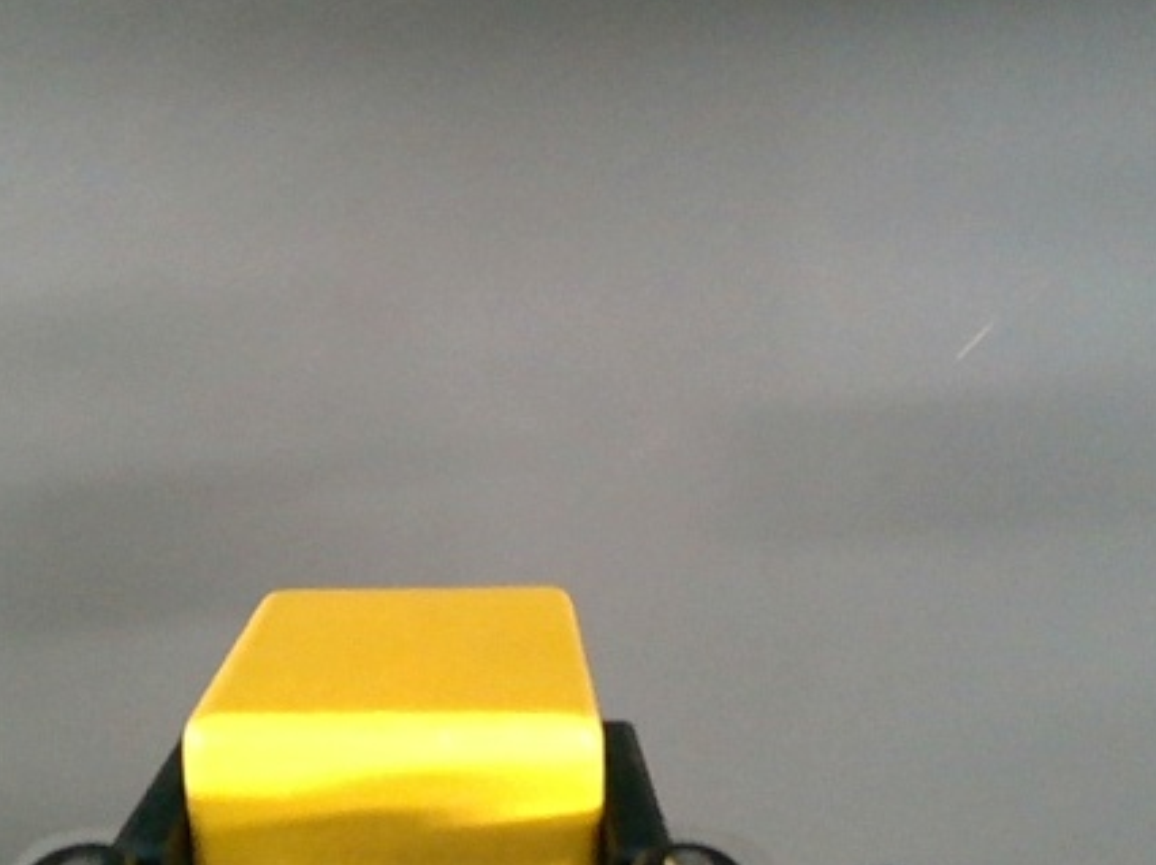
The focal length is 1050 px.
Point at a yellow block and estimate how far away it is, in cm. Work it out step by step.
Position in the image: (392, 747)
Edge pixels: (194, 827), (595, 827)
Span in the image = 595 − 194 = 401 px
True span ≈ 4.7 cm
Depth = focal length × true span / span in the image = 1050 × 4.7 / 401 = 12.3 cm
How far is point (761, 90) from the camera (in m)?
0.350
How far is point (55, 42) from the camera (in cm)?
34.8
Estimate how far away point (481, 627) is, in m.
0.151
